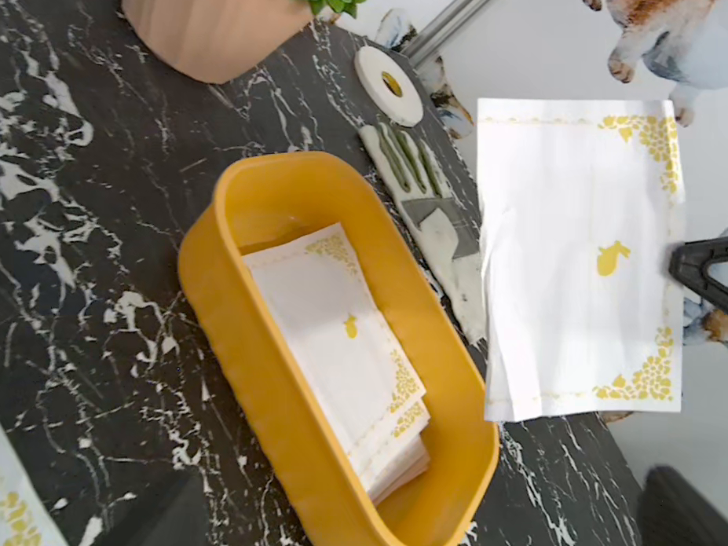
closer to viewer the white tape roll vs the stationery paper near (x=579, y=166) - The stationery paper
gripper opening for the stationery paper near (x=579, y=166) - 85 mm
